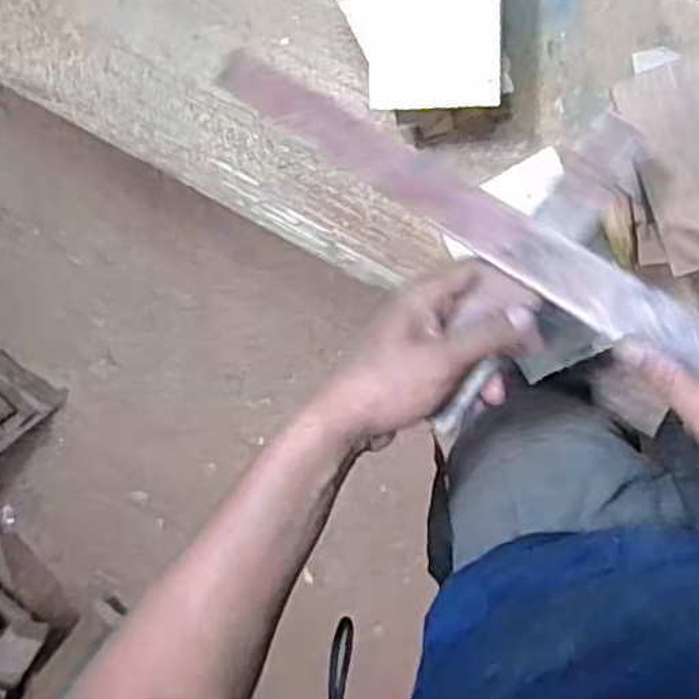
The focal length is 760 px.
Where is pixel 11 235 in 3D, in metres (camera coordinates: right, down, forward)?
(-0.703, -0.244, 1.577)

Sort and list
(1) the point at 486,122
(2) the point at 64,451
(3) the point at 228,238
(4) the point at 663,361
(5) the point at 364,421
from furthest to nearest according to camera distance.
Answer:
(2) the point at 64,451
(3) the point at 228,238
(1) the point at 486,122
(5) the point at 364,421
(4) the point at 663,361

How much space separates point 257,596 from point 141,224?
116.3 centimetres

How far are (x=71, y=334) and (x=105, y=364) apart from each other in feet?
0.37

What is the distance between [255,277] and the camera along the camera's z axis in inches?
57.03

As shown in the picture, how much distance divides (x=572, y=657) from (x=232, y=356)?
1188mm

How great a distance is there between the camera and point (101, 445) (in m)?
1.66

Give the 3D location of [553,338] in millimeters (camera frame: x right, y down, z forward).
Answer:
(163, -12, 614)

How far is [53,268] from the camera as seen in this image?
156.8 centimetres

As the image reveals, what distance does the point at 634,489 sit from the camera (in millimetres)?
548

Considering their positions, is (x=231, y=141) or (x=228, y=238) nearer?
(x=231, y=141)

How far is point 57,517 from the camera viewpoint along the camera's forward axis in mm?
1707

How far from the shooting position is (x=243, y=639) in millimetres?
437

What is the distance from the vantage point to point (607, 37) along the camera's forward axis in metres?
0.66

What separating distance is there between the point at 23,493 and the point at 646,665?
5.130 feet

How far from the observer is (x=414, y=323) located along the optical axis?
448 mm

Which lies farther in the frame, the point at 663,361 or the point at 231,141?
the point at 231,141

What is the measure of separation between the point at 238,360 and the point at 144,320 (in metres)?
0.22

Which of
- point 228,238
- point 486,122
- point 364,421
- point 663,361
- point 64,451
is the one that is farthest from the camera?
point 64,451

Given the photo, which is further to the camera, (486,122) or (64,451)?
(64,451)

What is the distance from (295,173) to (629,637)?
53.5 cm

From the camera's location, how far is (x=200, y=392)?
1.57m

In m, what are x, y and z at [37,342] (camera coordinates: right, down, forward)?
(-0.656, -0.024, 1.629)
